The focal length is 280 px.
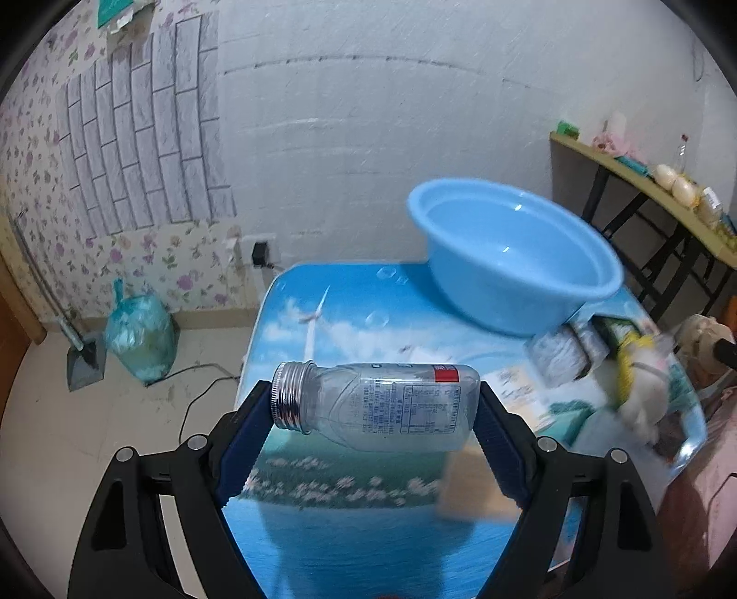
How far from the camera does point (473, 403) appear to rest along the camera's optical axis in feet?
0.320

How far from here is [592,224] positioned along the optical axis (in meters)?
0.654

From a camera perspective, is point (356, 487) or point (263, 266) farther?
point (263, 266)

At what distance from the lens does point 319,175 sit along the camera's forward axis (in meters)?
0.651

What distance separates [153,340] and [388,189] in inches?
34.72

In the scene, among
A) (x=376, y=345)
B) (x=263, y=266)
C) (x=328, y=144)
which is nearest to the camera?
(x=376, y=345)

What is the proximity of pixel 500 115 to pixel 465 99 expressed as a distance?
111 mm

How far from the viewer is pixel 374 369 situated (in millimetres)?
106

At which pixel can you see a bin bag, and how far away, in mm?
[141,337], 685 mm

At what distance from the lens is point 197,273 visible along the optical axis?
0.804 meters

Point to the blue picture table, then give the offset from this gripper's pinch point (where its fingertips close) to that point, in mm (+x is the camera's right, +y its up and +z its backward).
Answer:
[350, 318], offset (-19, 24, -153)

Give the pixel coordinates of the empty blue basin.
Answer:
(511, 258)

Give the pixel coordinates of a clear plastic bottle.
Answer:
[383,406]

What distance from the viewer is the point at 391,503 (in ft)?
0.510

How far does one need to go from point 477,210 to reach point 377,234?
1.505 ft

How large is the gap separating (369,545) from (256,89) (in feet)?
2.557

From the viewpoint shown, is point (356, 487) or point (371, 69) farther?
point (371, 69)

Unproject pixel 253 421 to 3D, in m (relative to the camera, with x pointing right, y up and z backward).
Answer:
(-0.039, -0.038, -0.084)

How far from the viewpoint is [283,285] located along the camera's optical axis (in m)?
0.320

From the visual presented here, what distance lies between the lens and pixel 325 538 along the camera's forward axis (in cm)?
13.5

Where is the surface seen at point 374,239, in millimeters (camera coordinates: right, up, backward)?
(12, 200, -806)
